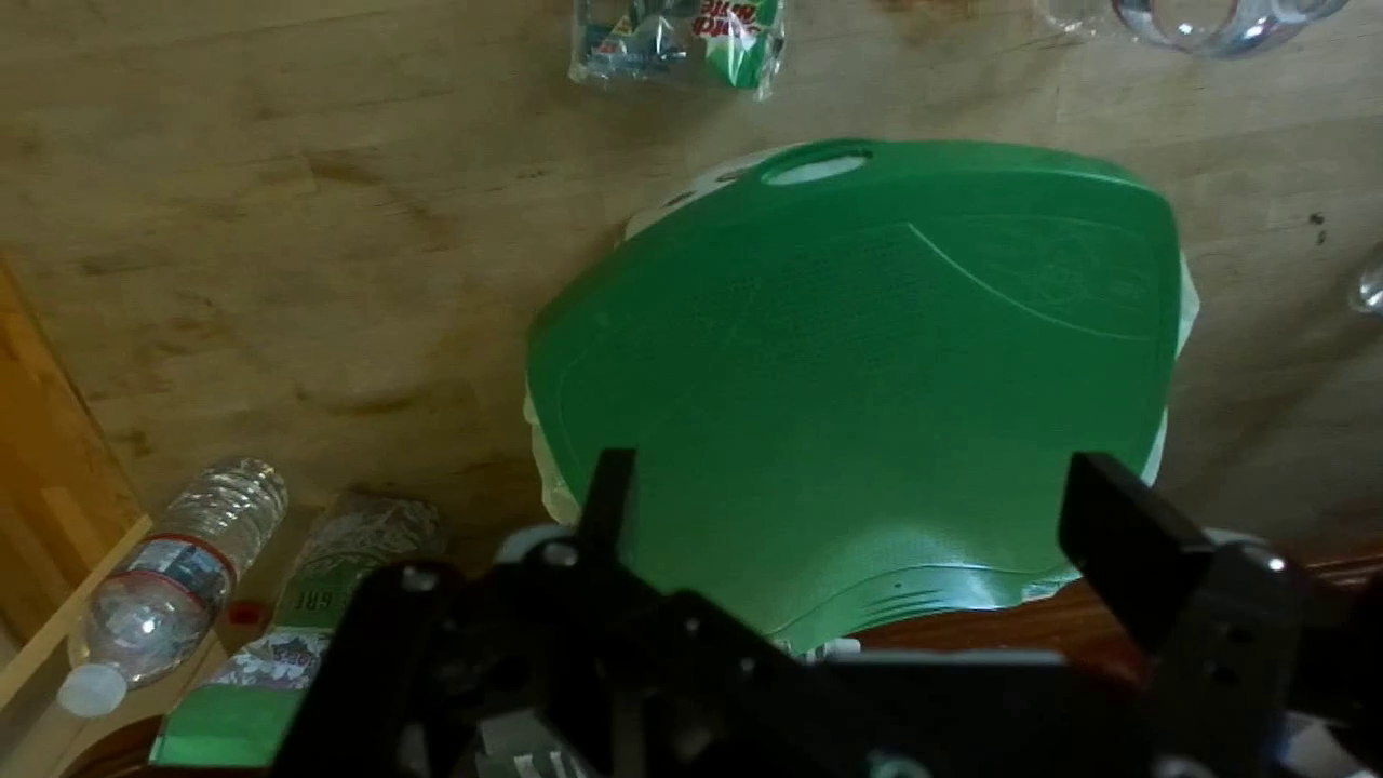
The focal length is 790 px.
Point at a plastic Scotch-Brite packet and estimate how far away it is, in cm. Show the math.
Pixel: (670, 41)
Edges: (573, 49), (781, 49)
Apparent span = 781 - 573 = 208 px
Physical span ~ 12.1 cm
Depth = focal length * physical span / apparent span = 790 * 12.1 / 208 = 46.0 cm
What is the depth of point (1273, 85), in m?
0.51
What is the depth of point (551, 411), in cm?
31.5
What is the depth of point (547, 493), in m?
0.35
